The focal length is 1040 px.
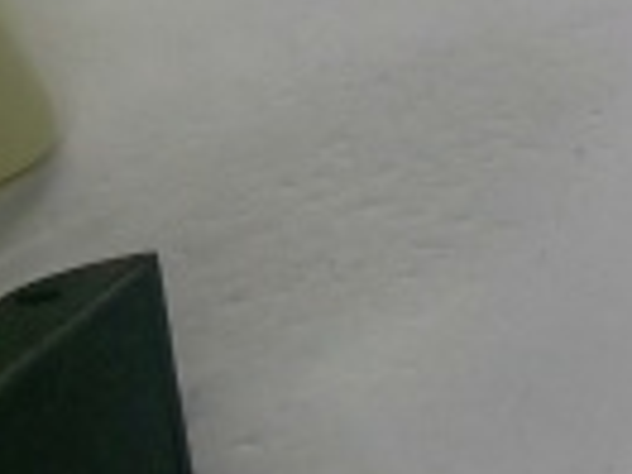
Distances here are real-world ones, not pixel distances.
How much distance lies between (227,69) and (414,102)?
0.022m

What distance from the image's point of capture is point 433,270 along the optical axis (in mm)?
109

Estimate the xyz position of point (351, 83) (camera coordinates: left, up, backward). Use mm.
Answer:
(-5, 17, -124)

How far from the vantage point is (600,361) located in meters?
0.100

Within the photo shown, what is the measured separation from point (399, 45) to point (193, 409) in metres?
0.049

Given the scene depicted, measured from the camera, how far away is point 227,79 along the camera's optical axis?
0.128m

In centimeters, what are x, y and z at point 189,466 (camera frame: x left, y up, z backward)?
(1.1, -2.1, -9.8)

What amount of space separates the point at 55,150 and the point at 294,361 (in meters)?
0.039

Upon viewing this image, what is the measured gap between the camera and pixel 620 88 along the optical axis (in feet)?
0.381

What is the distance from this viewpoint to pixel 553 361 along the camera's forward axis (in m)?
0.101

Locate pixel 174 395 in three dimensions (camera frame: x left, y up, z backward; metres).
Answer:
(0.012, -0.014, -0.094)

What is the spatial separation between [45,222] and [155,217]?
0.039 ft

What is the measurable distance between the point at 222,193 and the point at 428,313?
2.7 centimetres

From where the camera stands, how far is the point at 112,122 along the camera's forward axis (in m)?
0.128

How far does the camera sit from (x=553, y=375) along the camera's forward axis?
0.100 meters

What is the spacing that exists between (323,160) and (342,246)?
0.45 inches

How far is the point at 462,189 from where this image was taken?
0.114m

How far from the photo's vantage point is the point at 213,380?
10.9 centimetres
